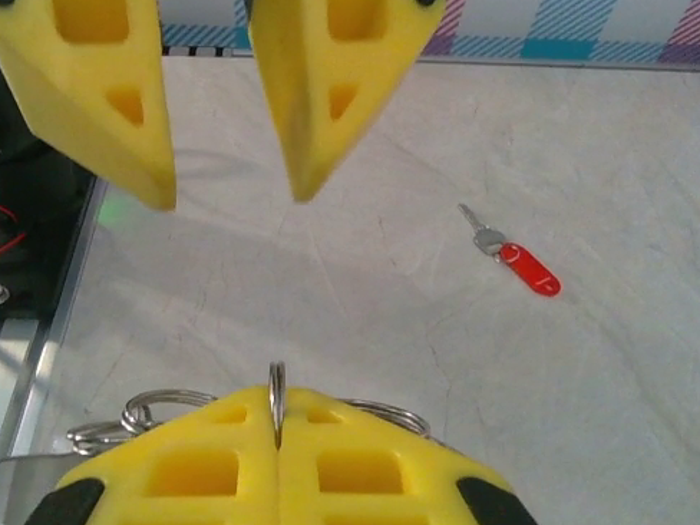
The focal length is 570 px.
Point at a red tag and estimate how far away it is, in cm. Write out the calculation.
Pixel: (517, 258)
Opposite edges: (503, 246), (557, 294)
Apparent size = √((557 − 503)² + (294 − 246)²) = 72 px
Actual size ≈ 4.8 cm
Distance from the camera = focal length × actual size ÷ apparent size = 570 × 4.8 ÷ 72 = 38.0 cm
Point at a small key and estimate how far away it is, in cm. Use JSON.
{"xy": [488, 240], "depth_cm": 41.8}
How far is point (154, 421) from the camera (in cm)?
31.3
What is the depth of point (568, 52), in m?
0.691
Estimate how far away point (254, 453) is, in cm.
6.9
